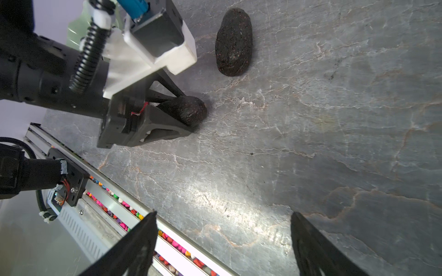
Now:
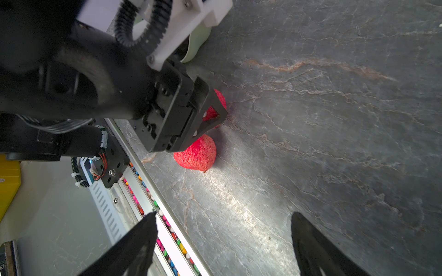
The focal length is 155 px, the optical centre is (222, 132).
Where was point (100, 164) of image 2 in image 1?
[63, 190]
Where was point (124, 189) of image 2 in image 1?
[88, 200]
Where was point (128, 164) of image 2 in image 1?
[88, 178]
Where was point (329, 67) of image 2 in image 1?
[200, 41]
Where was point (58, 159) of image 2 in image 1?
[17, 192]
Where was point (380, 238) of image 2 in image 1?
[248, 125]
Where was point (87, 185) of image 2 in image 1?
[55, 217]
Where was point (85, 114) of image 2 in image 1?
[8, 94]
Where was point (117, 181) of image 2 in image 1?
[81, 197]
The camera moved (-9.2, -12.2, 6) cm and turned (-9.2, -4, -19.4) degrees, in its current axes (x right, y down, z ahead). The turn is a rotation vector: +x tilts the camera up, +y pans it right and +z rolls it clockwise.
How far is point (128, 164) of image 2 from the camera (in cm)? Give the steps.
In image 1: (88, 178)
Lens distortion: small
Corrected for the turn = (88, 178) rotated by (9.2, 4, 19.4) degrees = (104, 109)
Shift in y = 109 - 164 = -55 px
Pixels from centre = 109 - 132 = -23 px
Depth = (focal length * move down - pixels from centre * move ahead) / shift = (155 * (-12.2) - (-23) * 6) / (-55) = (-1891 - (-138)) / (-55) = -1753 / (-55) = 31.9 cm
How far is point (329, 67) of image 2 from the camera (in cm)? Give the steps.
In image 1: (200, 41)
Lens distortion: small, but non-square pixels can throw off triangulation
Depth: about 19.0 cm
